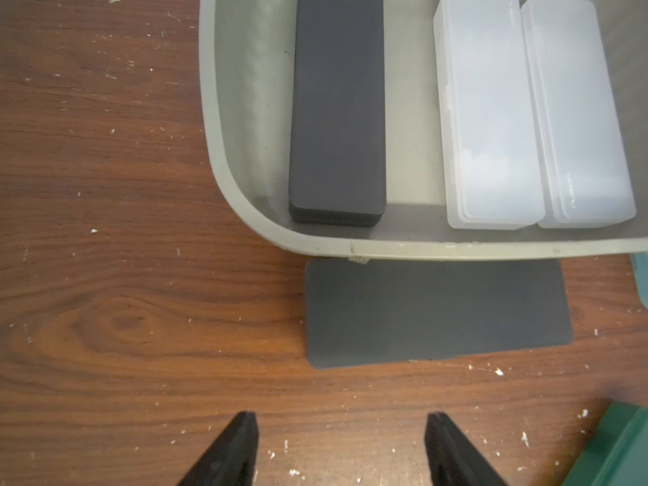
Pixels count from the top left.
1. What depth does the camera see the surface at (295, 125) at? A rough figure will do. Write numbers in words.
twenty centimetres
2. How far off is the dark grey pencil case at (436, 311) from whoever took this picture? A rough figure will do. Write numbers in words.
nineteen centimetres
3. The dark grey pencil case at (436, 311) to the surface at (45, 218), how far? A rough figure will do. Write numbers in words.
twenty-eight centimetres
